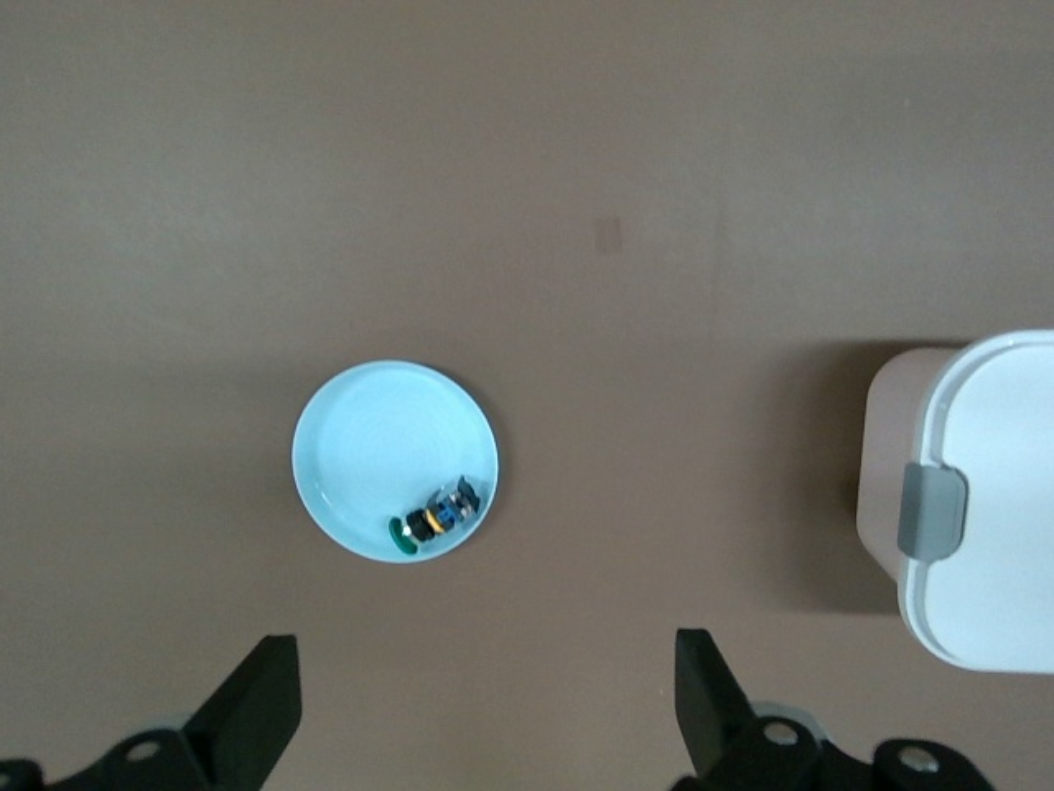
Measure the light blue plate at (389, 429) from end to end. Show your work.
Actual size ≈ 18.5 cm
Opposite edges: (321, 388), (468, 535)
Size in the image = √((468 - 321)² + (535 - 388)²) = 208 px
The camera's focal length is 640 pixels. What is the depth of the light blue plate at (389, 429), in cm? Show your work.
Distance = focal length · actual size / size in the image = 640 · 18.5 / 208 = 56.9 cm
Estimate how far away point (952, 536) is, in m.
0.417
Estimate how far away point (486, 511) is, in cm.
57.1
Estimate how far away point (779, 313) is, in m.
0.550
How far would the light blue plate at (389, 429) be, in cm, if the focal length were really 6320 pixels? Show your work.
Distance = focal length · actual size / size in the image = 6320 · 18.5 / 208 = 562.1 cm
